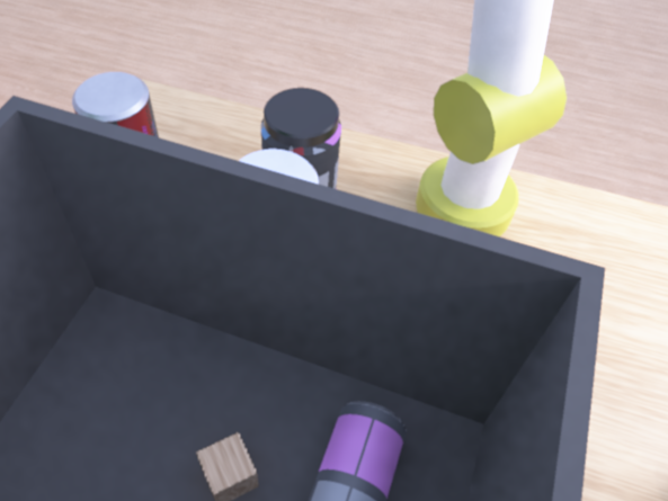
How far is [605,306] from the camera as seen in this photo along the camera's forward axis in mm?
610

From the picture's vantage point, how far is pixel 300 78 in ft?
7.34

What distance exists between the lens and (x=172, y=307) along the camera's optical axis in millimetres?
562

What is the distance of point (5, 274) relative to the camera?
0.45m

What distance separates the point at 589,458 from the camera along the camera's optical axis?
1.701ft

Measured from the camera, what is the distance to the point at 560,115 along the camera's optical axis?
559 mm

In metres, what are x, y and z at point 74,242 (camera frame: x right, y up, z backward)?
(-0.226, 0.007, -0.527)

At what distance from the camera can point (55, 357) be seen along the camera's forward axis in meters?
0.54

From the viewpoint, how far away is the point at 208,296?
1.710 feet

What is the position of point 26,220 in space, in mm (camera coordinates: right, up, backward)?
(-232, 23, -455)

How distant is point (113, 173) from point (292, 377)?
0.762ft

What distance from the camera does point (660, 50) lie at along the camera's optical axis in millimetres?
2452

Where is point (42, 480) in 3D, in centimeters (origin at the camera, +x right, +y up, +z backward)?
(-22.9, -18.0, -47.4)
